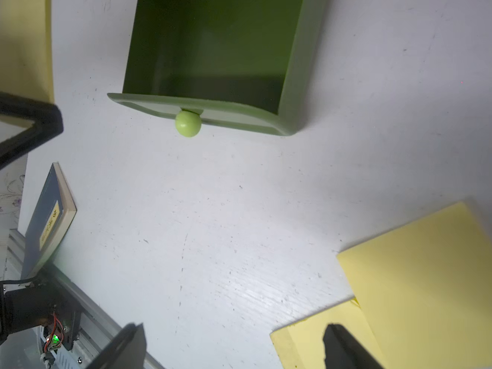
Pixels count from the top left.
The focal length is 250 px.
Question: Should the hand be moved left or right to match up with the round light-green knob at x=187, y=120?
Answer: Left

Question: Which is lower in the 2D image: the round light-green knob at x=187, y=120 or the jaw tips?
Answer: The jaw tips

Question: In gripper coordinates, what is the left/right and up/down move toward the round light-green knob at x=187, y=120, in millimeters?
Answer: Left by 37 millimeters; up by 44 millimeters

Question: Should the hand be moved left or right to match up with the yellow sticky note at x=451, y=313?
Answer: Right

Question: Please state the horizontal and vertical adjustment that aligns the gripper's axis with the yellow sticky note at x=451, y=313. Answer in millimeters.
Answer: Right by 127 millimeters; down by 33 millimeters

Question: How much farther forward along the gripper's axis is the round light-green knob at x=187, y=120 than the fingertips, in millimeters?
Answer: ~159 millimeters

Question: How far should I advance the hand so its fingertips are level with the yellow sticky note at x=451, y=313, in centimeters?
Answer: ~3.9 centimeters

